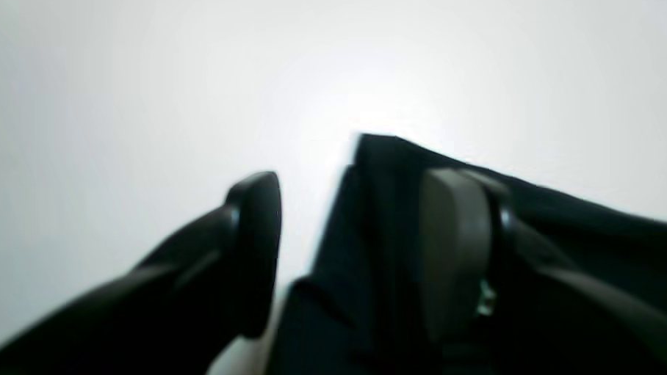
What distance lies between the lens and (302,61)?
202 millimetres

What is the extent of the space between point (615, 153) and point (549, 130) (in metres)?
0.03

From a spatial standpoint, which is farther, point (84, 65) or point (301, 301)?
point (84, 65)

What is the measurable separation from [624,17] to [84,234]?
0.28 metres

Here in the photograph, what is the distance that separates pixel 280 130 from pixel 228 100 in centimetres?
3.0

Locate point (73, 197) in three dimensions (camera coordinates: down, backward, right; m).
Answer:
(0.005, -0.184, -0.116)

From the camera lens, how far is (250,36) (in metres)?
0.21

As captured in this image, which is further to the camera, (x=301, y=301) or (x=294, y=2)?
(x=294, y=2)

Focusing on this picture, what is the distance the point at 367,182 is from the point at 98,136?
129mm

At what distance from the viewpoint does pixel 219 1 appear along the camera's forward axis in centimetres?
21.7

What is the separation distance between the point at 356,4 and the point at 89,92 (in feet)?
0.45

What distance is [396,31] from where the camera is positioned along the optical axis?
20.5 cm

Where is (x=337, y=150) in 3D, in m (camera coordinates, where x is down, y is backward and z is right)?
(-0.017, -0.185, 0.002)

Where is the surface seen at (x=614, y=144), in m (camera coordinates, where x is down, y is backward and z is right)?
(-0.020, -0.179, 0.130)

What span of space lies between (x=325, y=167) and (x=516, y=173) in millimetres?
86

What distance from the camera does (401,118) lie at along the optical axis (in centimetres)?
18.9

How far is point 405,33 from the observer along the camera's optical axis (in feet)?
0.67

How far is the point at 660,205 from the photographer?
0.550 ft

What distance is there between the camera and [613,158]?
177 mm

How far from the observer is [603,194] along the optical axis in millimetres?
171
